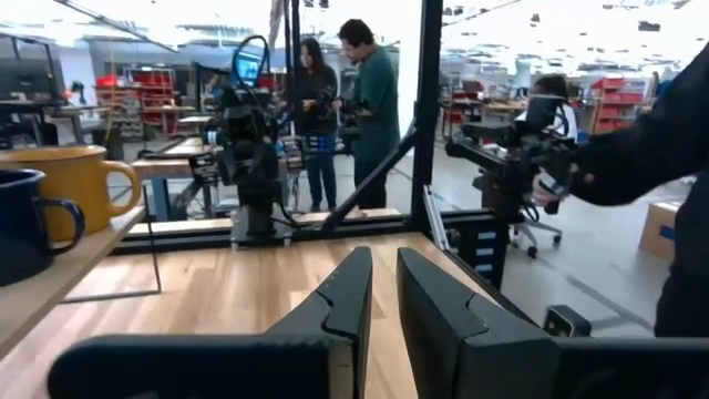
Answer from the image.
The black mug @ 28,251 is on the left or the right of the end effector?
left

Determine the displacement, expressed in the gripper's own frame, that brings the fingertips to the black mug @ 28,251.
31.4 cm left, 9.8 cm down, 19.6 cm forward

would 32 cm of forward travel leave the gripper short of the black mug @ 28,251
no

